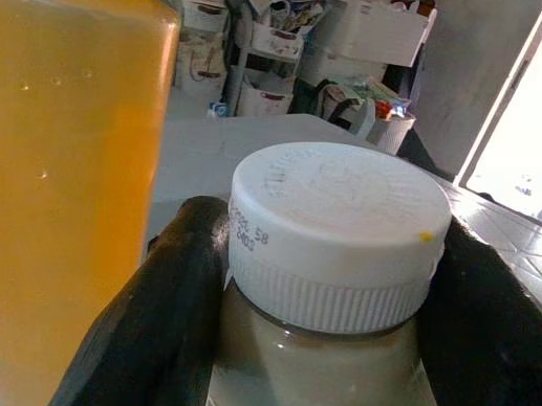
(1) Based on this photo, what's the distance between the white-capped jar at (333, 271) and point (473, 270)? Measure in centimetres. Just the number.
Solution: 2.5
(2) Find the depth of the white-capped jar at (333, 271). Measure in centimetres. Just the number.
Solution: 5.9
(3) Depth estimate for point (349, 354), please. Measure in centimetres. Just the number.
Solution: 6.7
